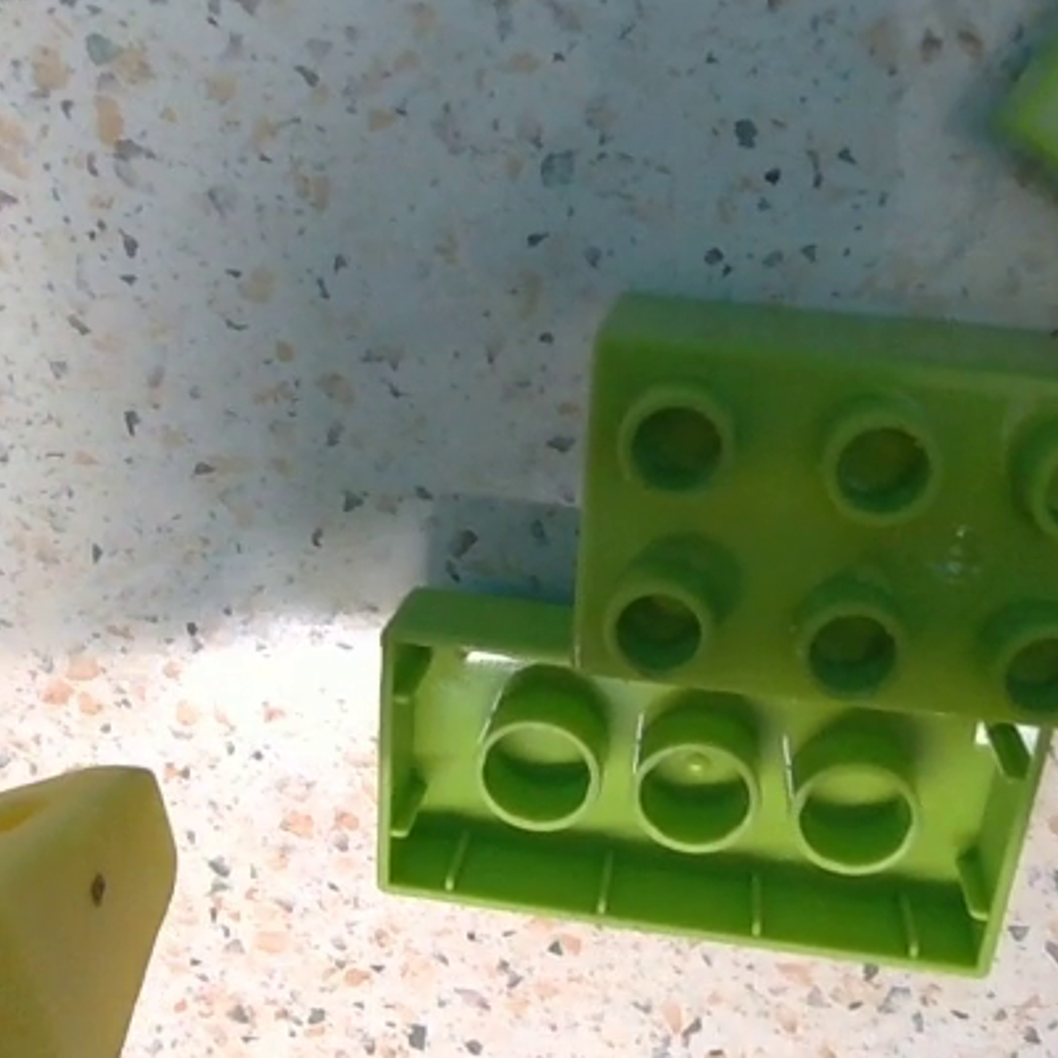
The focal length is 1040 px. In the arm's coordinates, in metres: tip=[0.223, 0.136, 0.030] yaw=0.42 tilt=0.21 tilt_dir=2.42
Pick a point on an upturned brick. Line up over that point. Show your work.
Upturned brick: at (708, 782)
Going straight down, the gripper lands at: (658, 739)
Error right in the image ≈ 0.006 m
Error up in the image ≈ -0.007 m
Image right, in the arm's axes = (cos(yaw), sin(yaw)) = (cos(0.42), sin(0.42)) = (0.913, 0.408)
Image up, in the arm's axes = (-sin(yaw), cos(yaw)) = (-0.408, 0.913)
Move = error right × image right + error up × image up = 0.006 × (0.913, 0.408) + (-0.007) × (-0.408, 0.913) = (0.008, -0.004) m
New position = tip + move = (0.223, 0.136) + (0.008, -0.004) = (0.231, 0.132) m
Length of the move = √(0.008² + (-0.004)²) = 0.009 m
Already lined up (within 0.02 m)? 0.009 < 0.02, so yes
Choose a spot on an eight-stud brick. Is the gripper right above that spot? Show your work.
Eight-stud brick: at (972, 518)
Going straight down, the gripper lands at: (658, 739)
Error right in the image ≈ 0.027 m
Error up in the image ≈ 0.028 m
Image right, in the arm's axes = (cos(yaw), sin(yaw)) = (cos(0.42), sin(0.42)) = (0.913, 0.408)
Image up, in the arm's axes = (-sin(yaw), cos(yaw)) = (-0.408, 0.913)
Move = error right × image right + error up × image up = 0.027 × (0.913, 0.408) + 0.028 × (-0.408, 0.913) = (0.013, 0.037) m
New position = tip + move = (0.223, 0.136) + (0.013, 0.037) = (0.236, 0.173) m
Length of the move = √(0.013² + 0.037²) = 0.039 m
Lined up (within 0.02 m)? 0.039 ≥ 0.02, so no
